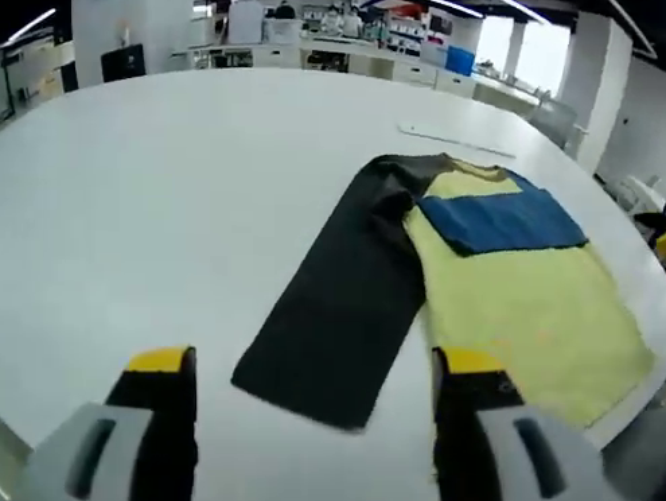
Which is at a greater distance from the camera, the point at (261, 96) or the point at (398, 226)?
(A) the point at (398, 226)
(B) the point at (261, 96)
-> B
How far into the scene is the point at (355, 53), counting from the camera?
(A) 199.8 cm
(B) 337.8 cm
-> A
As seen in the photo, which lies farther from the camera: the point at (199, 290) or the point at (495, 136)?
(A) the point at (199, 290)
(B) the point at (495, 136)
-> B
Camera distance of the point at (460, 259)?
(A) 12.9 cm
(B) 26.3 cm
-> B
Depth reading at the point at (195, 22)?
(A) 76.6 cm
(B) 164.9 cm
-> B
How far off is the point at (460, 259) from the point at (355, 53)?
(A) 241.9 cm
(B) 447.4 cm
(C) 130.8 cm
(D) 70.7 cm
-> A
